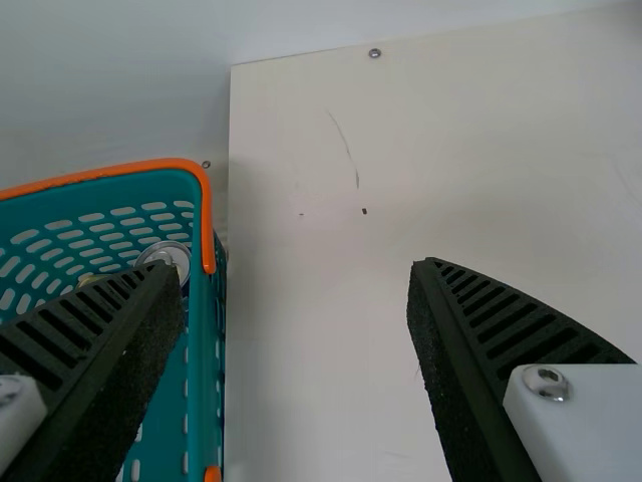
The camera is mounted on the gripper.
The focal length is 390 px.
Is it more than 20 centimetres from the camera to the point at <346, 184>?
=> yes
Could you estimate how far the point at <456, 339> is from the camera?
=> 8.6 centimetres
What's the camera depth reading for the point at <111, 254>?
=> 44.9 centimetres
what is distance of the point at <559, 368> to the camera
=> 6.9 centimetres
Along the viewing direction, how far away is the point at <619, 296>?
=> 30.0 centimetres
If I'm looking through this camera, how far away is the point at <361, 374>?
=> 29.5 centimetres
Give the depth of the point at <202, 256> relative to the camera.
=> 28.0 centimetres
